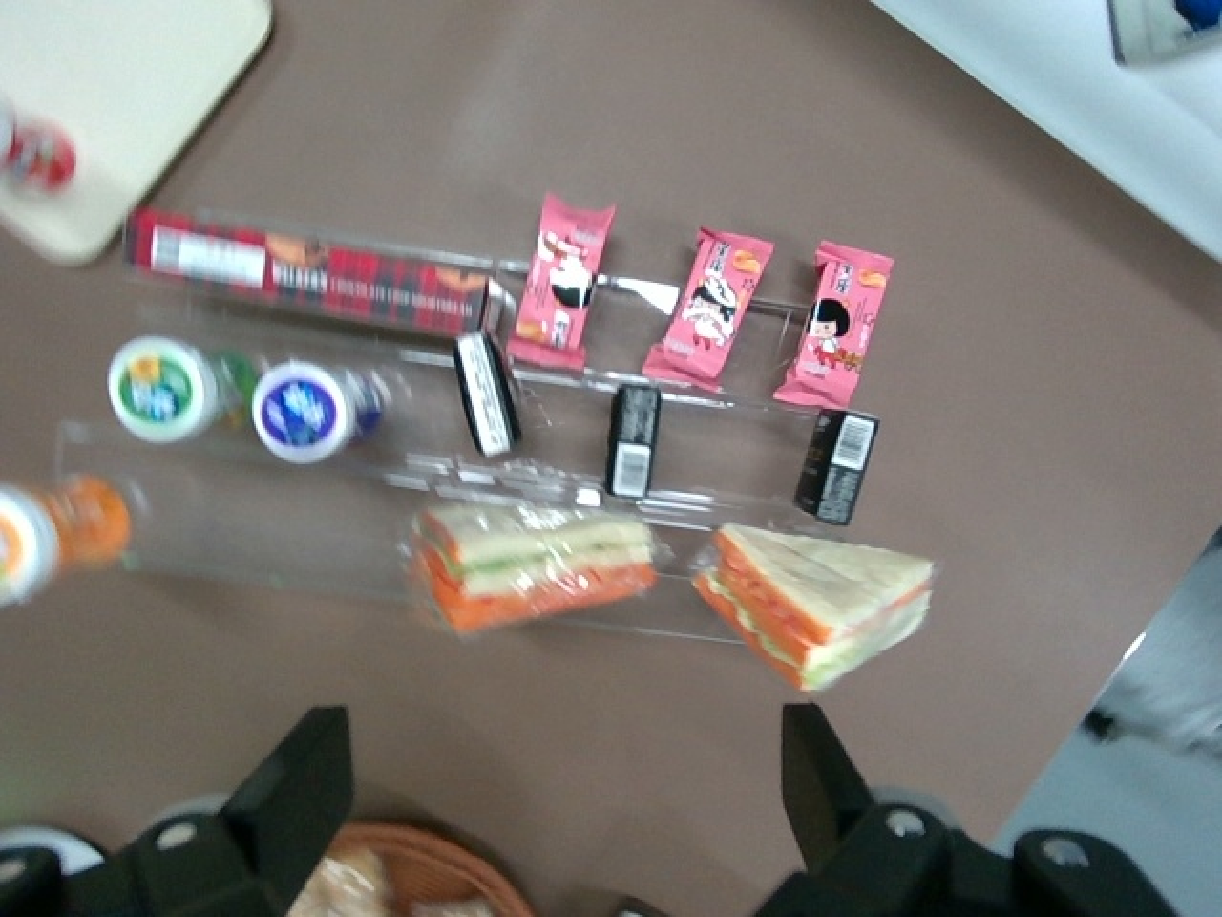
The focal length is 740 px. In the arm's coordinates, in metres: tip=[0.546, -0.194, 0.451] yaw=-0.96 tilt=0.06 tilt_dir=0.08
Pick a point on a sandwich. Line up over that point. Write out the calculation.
Sandwich: pixel (816, 606)
Spot straight below the gripper: (590, 516)
Error right in the picture ≈ 0.115 m
Error up in the picture ≈ -0.040 m
Picture right, in the arm's axes = (cos(yaw), sin(yaw)) = (cos(-0.96), sin(-0.96)) = (0.574, -0.819)
Picture up, in the arm's axes = (-sin(yaw), cos(yaw)) = (0.819, 0.574)
Move = error right · picture right + error up · picture up = 0.115 · (0.574, -0.819) + (-0.040) · (0.819, 0.574) = (0.033, -0.117) m
Goal = tip + move = (0.546, -0.194) + (0.033, -0.117) = (0.579, -0.311) m
Length of the move = √(0.033² + (-0.117)²) = 0.122 m
Lined up already (within 0.02 m)? 0.122 ≥ 0.02, so no
